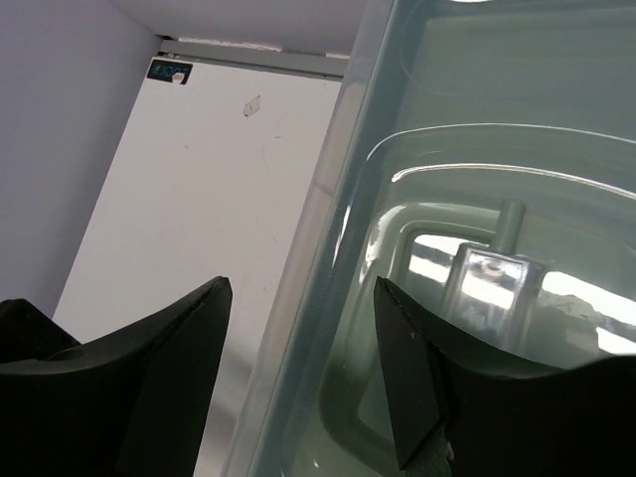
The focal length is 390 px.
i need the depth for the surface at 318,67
48.3 cm.
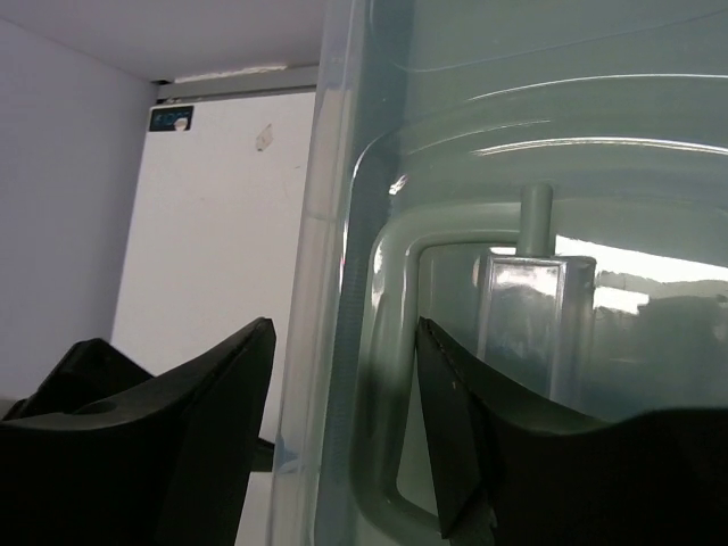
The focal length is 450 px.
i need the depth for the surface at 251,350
11.8 cm.
